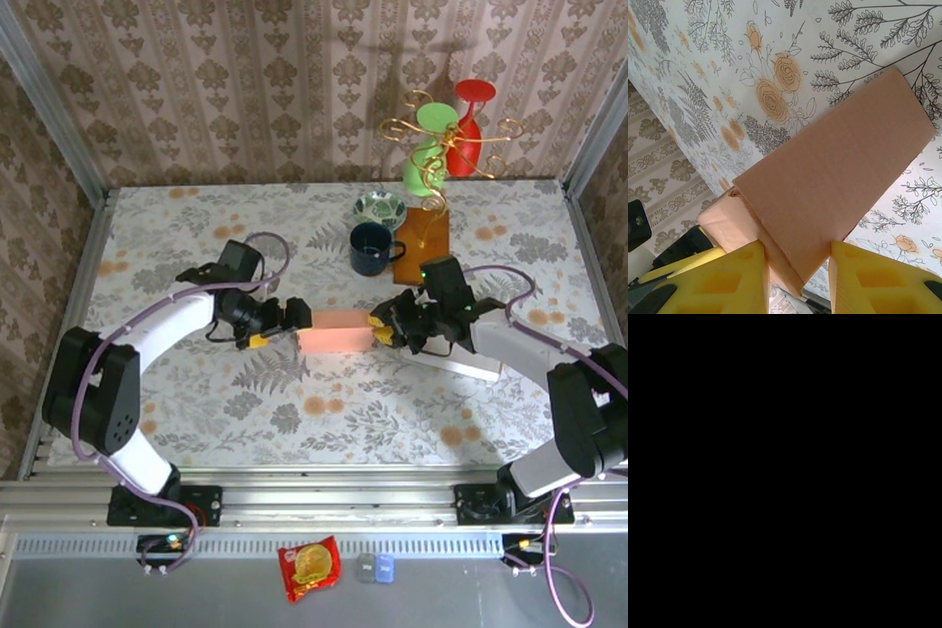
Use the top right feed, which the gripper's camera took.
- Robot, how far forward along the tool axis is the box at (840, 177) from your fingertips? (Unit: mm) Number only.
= 18
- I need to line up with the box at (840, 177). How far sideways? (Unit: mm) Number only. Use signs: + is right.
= +16
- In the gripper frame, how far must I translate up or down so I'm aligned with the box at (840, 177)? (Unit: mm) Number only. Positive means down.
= -22
